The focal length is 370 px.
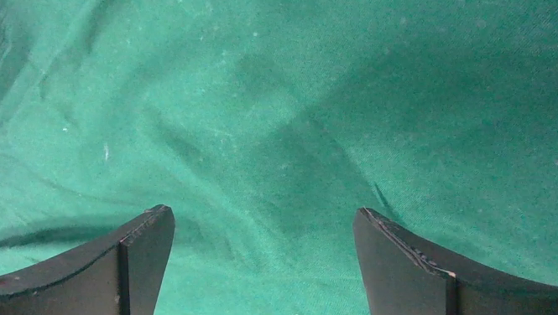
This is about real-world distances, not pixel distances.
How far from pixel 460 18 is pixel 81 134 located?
0.240m

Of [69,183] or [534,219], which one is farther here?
[69,183]

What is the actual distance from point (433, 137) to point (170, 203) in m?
0.173

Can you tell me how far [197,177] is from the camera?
0.760 ft

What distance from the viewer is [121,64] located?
0.214m

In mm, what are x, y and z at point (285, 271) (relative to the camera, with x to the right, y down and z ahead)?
(4, 76, 240)

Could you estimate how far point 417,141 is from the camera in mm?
173

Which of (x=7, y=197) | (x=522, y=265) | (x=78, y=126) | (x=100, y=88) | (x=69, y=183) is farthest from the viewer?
(x=7, y=197)

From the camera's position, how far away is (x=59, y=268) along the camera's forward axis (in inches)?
3.12

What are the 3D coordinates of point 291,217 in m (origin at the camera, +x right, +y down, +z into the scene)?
(0.007, 0.036, 0.218)

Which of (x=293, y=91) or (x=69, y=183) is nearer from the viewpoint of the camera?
(x=293, y=91)

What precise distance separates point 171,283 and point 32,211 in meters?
0.151

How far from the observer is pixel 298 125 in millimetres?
191

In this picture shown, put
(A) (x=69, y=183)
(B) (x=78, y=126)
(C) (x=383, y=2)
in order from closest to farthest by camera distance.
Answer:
(C) (x=383, y=2)
(B) (x=78, y=126)
(A) (x=69, y=183)

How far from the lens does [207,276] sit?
0.895 ft

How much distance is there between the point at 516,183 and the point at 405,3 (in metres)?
0.094

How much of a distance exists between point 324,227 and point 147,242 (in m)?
0.120

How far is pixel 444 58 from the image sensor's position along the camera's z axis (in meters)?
0.154

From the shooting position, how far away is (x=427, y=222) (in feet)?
0.620

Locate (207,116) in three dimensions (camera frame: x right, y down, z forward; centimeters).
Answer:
(-4.1, -2.4, 20.8)

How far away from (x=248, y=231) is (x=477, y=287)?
0.594 ft

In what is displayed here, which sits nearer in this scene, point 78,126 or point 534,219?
point 534,219

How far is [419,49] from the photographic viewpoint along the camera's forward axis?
156 mm
